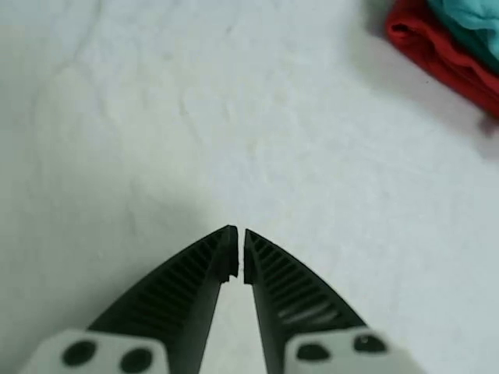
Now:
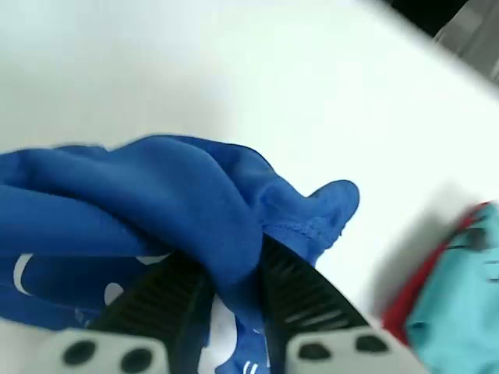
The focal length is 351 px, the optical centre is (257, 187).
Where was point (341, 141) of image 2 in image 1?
out of view
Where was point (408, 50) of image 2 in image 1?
out of view
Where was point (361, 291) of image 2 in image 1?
[348, 15]
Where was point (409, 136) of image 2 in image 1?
out of view
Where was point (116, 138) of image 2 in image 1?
out of view
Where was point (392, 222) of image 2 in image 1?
out of view
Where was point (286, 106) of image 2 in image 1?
out of view
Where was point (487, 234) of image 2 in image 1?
out of view
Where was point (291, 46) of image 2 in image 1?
out of view
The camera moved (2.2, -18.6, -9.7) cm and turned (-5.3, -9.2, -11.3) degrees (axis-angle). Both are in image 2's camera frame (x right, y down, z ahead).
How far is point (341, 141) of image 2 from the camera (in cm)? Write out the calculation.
In image 1: out of view, so can't triangulate
Estimated depth: about 29.1 cm
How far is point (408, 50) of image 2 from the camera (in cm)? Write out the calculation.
In image 1: out of view, so can't triangulate
Estimated depth: about 30.4 cm
